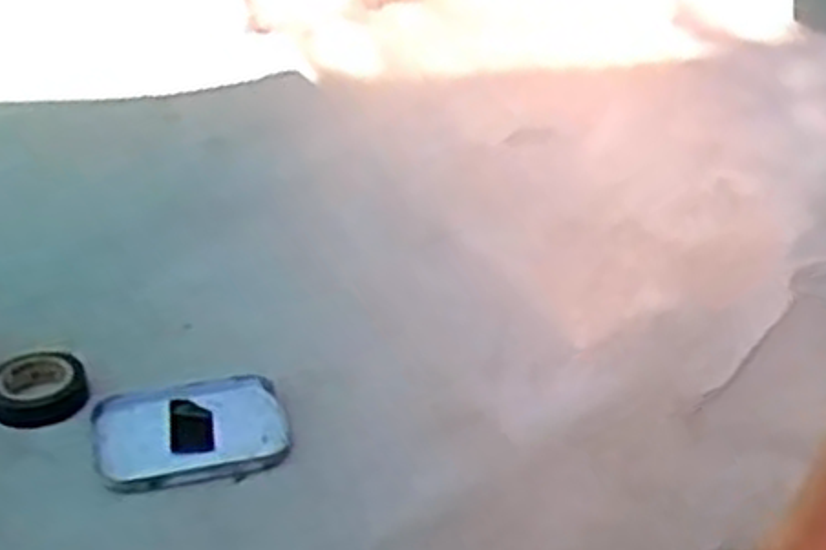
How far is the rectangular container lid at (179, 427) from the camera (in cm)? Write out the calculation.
Edges: (92, 448), (288, 419)
True size ~ 11.3 cm
Apparent size = sqrt((288 - 92)**2 + (448 - 419)**2) = 198 px
Focal length ~ 1230 px
Depth = focal length * true size / apparent size = 1230 * 11.3 / 198 = 70.2 cm
